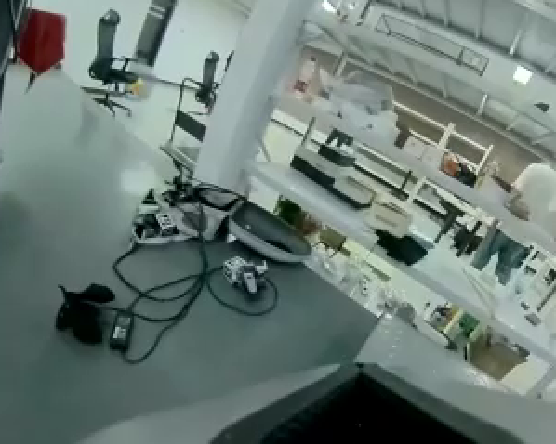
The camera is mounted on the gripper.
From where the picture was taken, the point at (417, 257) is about 1221 millimeters away.
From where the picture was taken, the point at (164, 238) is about 1214 millimeters away.
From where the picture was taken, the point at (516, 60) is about 1098 millimeters away.
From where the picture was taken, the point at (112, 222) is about 1242 millimeters away.
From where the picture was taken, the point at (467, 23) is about 1143 millimeters away.
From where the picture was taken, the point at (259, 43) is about 1312 millimeters away.
